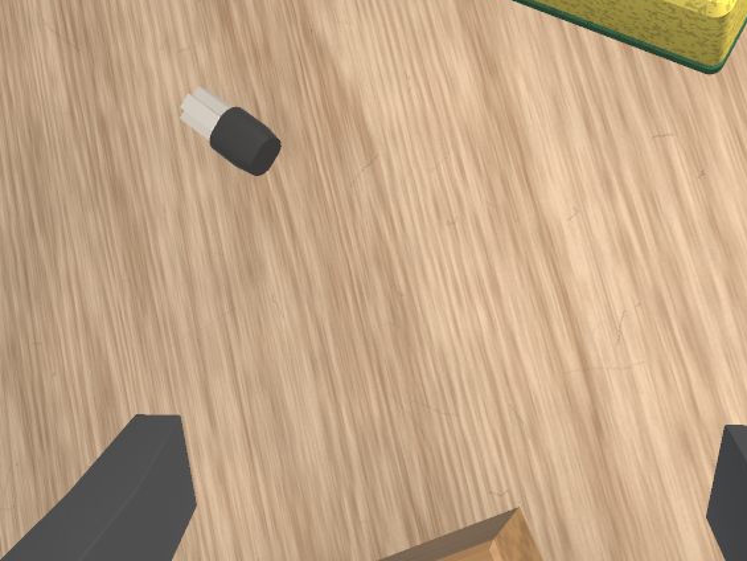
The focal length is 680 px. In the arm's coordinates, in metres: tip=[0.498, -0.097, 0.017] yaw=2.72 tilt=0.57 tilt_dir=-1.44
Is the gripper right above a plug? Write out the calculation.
Plug: at (232, 131)
Spot straight below the gripper: (536, 403)
Offset right in the picture ≈ -0.089 m
Offset up in the picture ≈ 0.075 m
Picture right, in the arm's axes = (cos(yaw), sin(yaw)) = (cos(2.72), sin(2.72)) = (-0.912, 0.409)
Picture up, in the arm's axes = (-sin(yaw), cos(yaw)) = (-0.409, -0.912)
Move = offset right × picture right + offset up × picture up = -0.089 × (-0.912, 0.409) + 0.075 × (-0.409, -0.912) = (0.050, -0.105) m
Goal = tip + move = (0.498, -0.097) + (0.050, -0.105) = (0.548, -0.202) m
Length of the move = √(0.050² + (-0.105)²) = 0.116 m
Lined up (within 0.02 m)? 0.116 ≥ 0.02, so no
